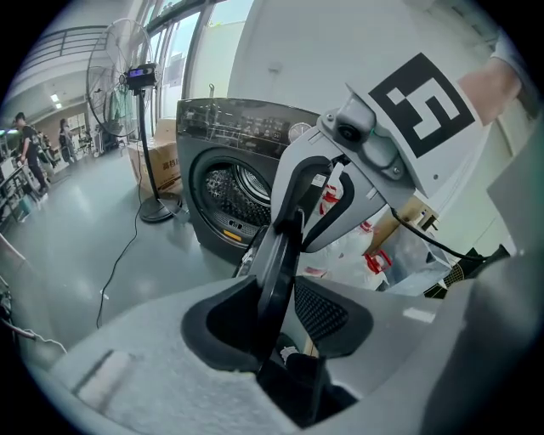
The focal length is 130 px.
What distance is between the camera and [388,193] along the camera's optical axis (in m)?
0.085

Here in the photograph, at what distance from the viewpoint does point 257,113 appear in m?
0.272

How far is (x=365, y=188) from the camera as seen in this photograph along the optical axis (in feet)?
0.316

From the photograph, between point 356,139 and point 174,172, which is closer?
point 356,139

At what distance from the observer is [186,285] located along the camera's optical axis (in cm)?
63.1

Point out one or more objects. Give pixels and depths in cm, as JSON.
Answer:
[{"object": "cardboard box", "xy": [158, 167], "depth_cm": 92.2}]

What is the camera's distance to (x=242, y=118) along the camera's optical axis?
0.944 ft

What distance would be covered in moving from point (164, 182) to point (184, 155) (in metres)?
0.962

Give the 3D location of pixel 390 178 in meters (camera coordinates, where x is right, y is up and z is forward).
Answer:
(0.094, 0.028, 0.079)

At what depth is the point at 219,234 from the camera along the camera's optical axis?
2.141 ft

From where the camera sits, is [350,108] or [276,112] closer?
[350,108]

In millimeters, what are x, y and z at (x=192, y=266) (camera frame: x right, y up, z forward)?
(-521, -339, 722)

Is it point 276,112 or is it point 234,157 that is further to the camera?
point 234,157

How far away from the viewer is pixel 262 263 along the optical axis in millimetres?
116

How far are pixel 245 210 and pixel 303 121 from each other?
1.546ft

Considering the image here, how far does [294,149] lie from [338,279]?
2.485ft

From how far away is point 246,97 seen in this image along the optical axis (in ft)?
0.843

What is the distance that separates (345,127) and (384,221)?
4.494 ft
